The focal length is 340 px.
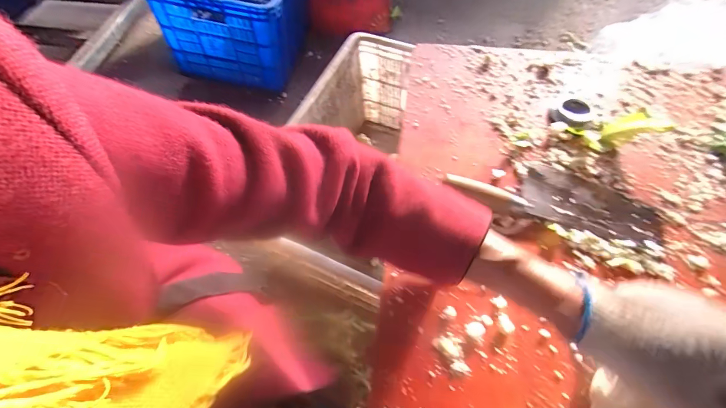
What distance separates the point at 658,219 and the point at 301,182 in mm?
433

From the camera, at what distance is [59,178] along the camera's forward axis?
0.420 ft

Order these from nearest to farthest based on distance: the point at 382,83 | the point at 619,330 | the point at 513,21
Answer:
1. the point at 619,330
2. the point at 382,83
3. the point at 513,21

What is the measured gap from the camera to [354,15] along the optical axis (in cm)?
104.9

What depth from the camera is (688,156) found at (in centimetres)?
45.8

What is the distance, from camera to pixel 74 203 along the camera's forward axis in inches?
5.21

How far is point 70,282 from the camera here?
0.140 m

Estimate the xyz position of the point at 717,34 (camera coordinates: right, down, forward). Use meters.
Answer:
(0.876, -0.419, 0.843)

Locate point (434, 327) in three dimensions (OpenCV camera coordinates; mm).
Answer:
(76, 130, 360)

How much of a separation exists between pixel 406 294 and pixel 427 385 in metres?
0.090

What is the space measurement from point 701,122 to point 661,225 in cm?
20.0

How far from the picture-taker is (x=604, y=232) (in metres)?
0.400

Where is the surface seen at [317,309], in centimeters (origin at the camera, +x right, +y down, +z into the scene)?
(-9.5, 21.9, 71.2)

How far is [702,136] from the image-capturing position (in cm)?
47.0

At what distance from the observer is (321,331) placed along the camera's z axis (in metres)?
0.697

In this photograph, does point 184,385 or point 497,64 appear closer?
point 184,385

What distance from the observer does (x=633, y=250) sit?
1.282ft

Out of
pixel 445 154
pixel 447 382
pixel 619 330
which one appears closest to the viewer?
pixel 619 330

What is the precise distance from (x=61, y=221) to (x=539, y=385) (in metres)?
0.391

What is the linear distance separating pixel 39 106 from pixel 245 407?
0.989 feet

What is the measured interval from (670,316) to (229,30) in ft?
3.284

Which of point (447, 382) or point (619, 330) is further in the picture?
point (447, 382)

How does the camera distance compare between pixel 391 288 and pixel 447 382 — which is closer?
pixel 447 382
